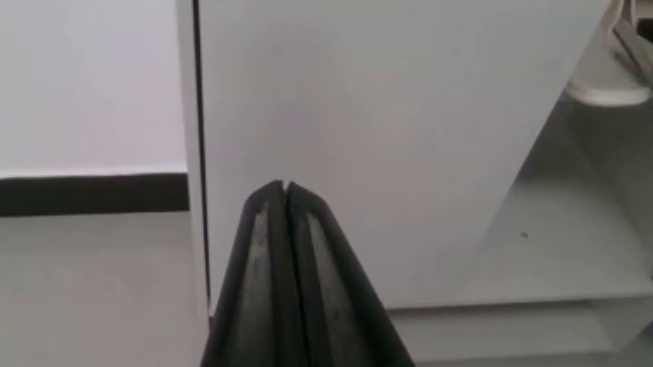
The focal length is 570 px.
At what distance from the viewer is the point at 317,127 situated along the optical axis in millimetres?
365

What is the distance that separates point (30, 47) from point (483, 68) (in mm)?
442

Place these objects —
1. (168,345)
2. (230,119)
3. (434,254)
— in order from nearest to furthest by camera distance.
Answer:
(230,119) → (434,254) → (168,345)

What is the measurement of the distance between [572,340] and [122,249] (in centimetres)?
54.2

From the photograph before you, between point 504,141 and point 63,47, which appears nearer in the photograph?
point 504,141

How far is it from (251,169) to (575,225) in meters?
0.41

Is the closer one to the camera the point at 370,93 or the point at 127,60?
the point at 370,93

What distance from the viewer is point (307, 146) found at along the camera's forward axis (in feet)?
1.23

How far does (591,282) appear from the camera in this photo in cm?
59.4

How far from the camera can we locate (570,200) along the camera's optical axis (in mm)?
659

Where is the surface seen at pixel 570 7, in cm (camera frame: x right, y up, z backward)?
(13.1, 9.6, -34.2)

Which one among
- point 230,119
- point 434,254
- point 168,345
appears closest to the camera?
point 230,119

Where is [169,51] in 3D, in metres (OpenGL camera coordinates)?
(-0.164, 0.138, -0.581)

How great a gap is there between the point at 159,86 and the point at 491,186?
0.36 metres

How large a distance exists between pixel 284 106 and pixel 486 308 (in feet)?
1.36

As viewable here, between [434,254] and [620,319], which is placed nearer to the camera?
[434,254]

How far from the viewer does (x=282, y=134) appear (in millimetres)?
363

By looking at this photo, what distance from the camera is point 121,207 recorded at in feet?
2.29

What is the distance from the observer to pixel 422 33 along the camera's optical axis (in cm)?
33.4

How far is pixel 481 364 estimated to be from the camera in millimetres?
668

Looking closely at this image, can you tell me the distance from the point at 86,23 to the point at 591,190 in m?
0.57

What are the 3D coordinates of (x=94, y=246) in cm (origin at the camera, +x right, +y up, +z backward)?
(-29.0, -7.7, -67.1)

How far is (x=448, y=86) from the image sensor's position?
0.36 meters
